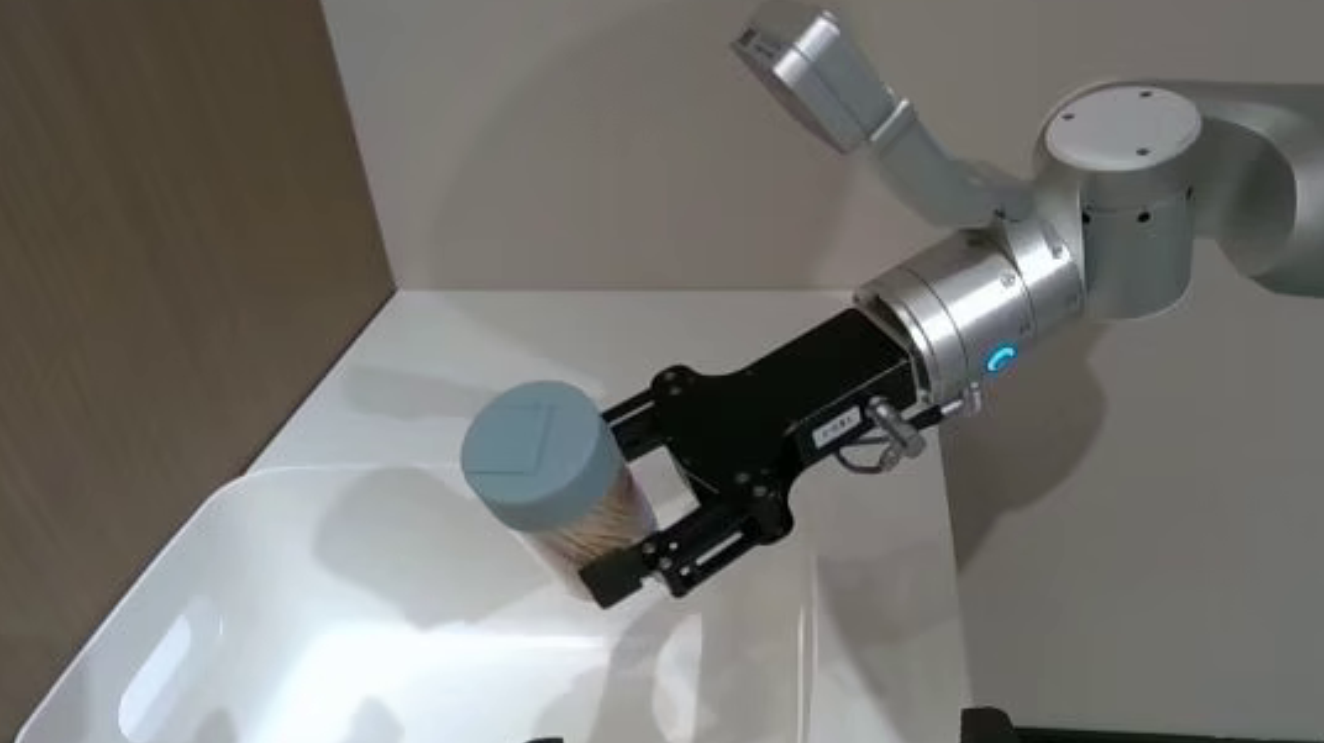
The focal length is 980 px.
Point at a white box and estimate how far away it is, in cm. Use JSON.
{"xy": [302, 707], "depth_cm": 50.6}
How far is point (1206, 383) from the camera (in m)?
0.875
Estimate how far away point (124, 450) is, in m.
0.578
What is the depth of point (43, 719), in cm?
37.1
